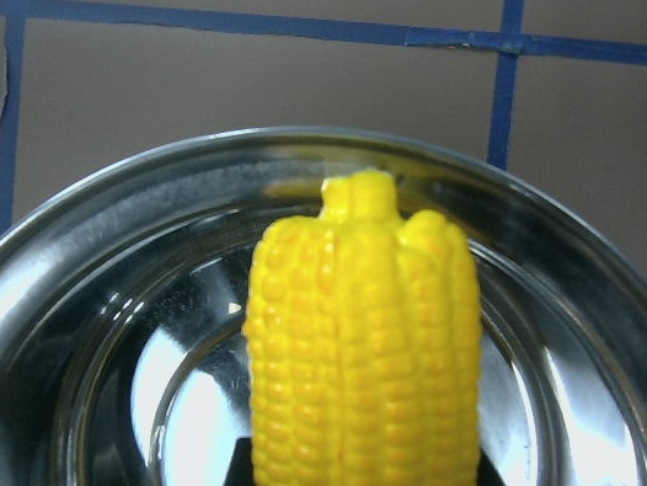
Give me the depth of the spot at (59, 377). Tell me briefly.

Somewhere near 195 mm.

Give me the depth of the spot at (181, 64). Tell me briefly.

Somewhere near 277 mm.

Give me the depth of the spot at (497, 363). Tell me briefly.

Somewhere near 214 mm.

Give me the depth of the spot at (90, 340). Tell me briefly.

Somewhere near 198 mm.

